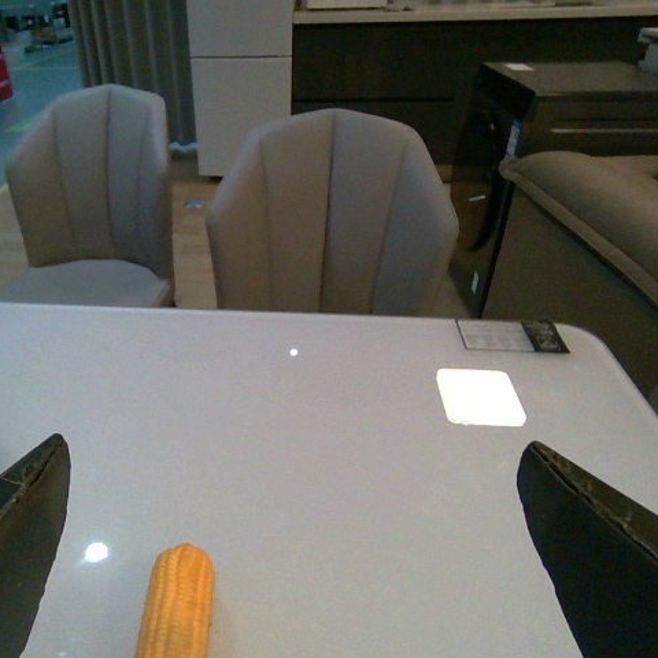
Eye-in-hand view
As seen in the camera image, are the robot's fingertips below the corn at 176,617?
no
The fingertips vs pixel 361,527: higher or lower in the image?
higher
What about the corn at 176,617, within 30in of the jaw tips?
yes
